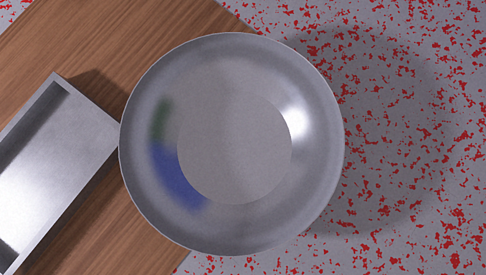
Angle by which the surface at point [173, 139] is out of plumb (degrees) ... 53°
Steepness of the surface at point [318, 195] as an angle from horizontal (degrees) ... 64°
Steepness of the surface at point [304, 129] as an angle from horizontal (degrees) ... 42°
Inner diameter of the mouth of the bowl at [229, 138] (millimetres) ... 196 millimetres
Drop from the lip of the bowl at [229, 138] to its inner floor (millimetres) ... 54 millimetres
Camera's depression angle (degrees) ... 81°
